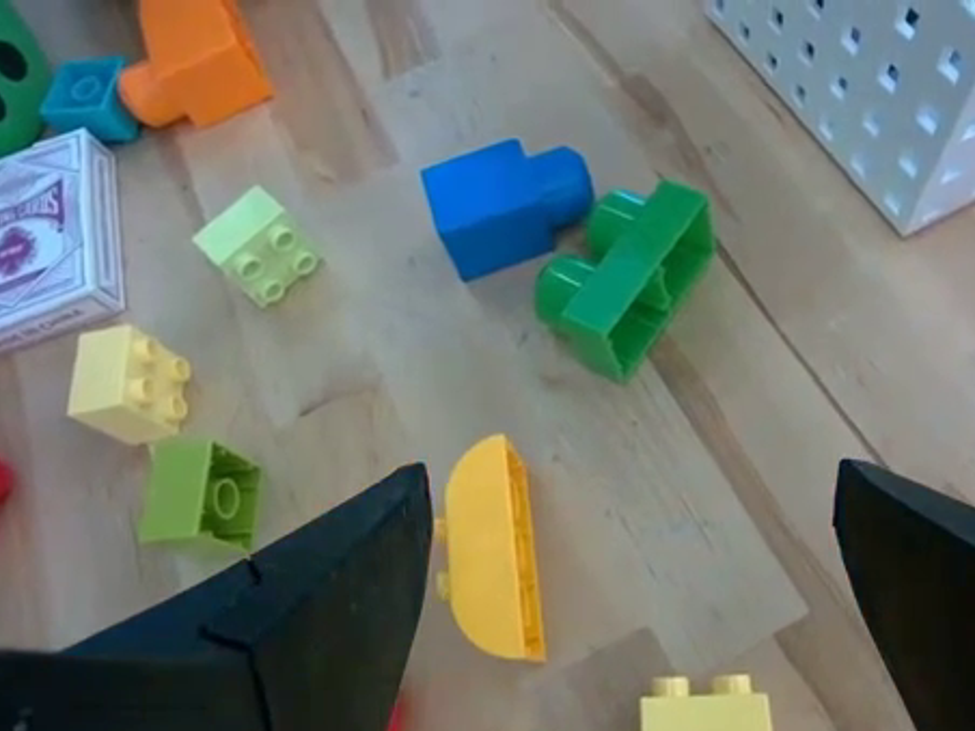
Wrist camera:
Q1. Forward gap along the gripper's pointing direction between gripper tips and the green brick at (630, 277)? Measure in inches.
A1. Roughly 5.1 in ahead of the tips.

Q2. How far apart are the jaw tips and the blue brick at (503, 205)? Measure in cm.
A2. About 16.5 cm from the blue brick at (503, 205).

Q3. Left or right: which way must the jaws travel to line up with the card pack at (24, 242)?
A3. Should be left.

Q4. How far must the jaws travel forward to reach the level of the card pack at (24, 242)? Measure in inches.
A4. The card pack at (24, 242) is 7.6 in ahead.

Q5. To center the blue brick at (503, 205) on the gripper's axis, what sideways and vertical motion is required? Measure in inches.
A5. It's 1.6 in left and 1.1 in up.

